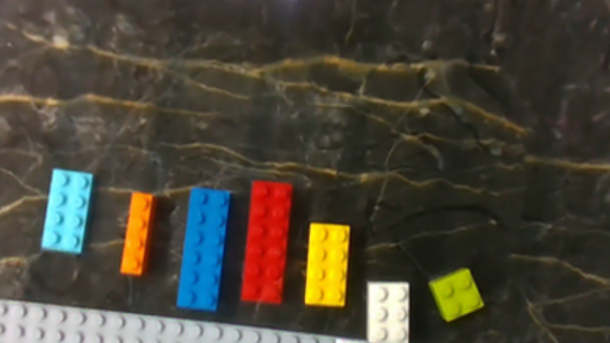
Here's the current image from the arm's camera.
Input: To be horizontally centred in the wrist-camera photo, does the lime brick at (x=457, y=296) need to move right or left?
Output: left
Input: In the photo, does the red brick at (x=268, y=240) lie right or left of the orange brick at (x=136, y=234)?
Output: right
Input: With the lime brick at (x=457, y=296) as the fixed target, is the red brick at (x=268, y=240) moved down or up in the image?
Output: down
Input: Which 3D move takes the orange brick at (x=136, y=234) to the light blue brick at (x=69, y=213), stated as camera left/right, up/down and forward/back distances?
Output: left: 0.029m, up: 0.008m, forward: 0.006m
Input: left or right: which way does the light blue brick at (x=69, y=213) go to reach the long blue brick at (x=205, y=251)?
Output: right
